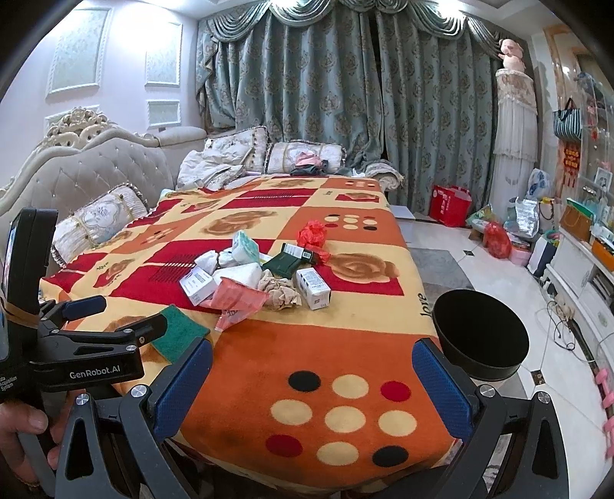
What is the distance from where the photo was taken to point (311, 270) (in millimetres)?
381

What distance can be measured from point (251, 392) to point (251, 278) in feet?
0.552

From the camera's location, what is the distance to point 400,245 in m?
0.521

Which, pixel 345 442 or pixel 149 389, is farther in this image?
pixel 345 442

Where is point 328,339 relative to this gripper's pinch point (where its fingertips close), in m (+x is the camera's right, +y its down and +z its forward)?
(0.025, 0.049, 0.168)

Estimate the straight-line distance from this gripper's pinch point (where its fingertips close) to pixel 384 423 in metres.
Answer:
0.152

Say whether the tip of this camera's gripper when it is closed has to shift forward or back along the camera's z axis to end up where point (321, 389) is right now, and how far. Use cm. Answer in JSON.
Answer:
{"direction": "forward", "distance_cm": 10.6}

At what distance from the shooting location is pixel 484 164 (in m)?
1.741

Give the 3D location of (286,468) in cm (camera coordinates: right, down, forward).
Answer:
(-2.0, 18.1, 16.3)

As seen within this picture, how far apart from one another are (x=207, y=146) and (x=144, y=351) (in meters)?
2.297

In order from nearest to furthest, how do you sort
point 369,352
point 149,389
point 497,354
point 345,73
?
point 149,389, point 369,352, point 497,354, point 345,73

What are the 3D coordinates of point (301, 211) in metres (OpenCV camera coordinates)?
(-0.020, -0.188, 0.716)

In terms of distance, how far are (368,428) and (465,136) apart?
261.3 cm

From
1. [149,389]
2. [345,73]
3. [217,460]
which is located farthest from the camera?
[345,73]

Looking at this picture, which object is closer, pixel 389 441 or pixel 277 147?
pixel 389 441

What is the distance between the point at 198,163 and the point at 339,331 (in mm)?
2013

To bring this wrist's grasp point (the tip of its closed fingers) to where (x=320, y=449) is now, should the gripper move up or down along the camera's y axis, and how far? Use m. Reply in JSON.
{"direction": "down", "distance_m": 0.130}

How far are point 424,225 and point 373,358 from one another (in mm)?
1996

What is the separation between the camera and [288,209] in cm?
74.4

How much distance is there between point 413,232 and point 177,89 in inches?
102.94

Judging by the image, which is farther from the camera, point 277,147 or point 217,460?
point 277,147

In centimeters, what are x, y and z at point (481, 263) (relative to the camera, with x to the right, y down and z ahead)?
(126.2, -7.1, 138.5)

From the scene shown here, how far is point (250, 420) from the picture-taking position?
202 millimetres

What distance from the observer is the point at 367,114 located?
5.737 feet

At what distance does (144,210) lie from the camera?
108.1 centimetres

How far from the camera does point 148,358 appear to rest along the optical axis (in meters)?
0.256

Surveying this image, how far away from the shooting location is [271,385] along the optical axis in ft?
0.786
